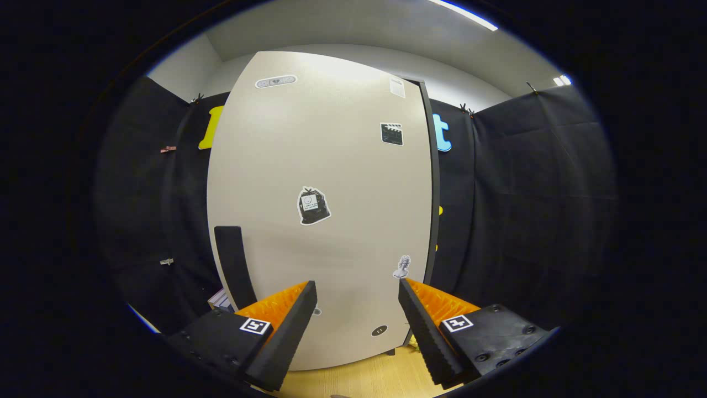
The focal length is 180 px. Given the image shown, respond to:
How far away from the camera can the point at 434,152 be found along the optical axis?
318 mm

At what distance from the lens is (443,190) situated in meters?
0.89

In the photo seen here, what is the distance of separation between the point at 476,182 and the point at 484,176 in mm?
69

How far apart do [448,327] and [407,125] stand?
12.88 inches

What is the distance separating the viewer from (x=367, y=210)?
0.25 m

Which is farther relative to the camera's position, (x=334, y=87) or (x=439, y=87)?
(x=439, y=87)

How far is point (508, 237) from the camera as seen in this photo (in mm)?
706

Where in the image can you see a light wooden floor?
(364, 378)

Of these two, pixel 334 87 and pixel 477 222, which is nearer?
pixel 334 87

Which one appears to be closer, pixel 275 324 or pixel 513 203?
pixel 275 324

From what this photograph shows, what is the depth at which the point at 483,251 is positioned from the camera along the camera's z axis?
87.4 cm

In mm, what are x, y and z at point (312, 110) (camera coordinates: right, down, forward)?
(-63, -149, 209)

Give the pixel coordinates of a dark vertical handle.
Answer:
[235, 265]

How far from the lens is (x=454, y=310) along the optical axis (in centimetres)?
8.0

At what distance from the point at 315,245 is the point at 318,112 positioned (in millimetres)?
204

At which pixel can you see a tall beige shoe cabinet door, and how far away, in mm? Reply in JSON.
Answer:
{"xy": [325, 166], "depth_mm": 223}

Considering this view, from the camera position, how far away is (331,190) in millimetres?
229

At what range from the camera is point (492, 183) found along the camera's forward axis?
2.747ft

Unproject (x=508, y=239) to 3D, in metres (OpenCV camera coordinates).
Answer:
(0.800, 0.200, 0.702)

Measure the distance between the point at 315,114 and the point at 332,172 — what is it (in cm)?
9.8
